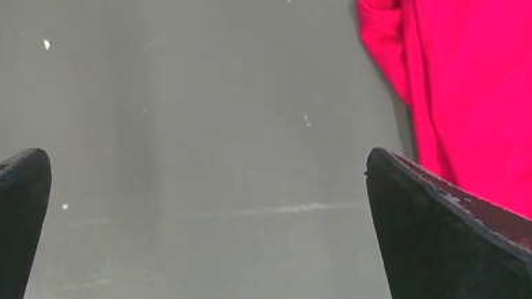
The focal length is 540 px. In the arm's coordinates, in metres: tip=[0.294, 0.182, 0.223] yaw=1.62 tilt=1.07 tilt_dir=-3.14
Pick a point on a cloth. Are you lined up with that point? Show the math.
Cloth: pixel (514, 41)
Spot straight below the gripper: (183, 179)
Error right in the image ≈ 0.224 m
Error up in the image ≈ 0.094 m
Image right, in the arm's axes = (cos(yaw), sin(yaw)) = (cos(1.62), sin(1.62)) = (-0.049, 0.999)
Image up, in the arm's axes = (-sin(yaw), cos(yaw)) = (-0.999, -0.049)
Move = error right × image right + error up × image up = 0.224 × (-0.049, 0.999) + 0.094 × (-0.999, -0.049) = (-0.105, 0.219) m
Target = tip + move = (0.294, 0.182) + (-0.105, 0.219) = (0.189, 0.401) m
Distance to move = √((-0.105)² + 0.219²) = 0.243 m
Lined up (within 0.02 m)? 0.243 ≥ 0.02, so no
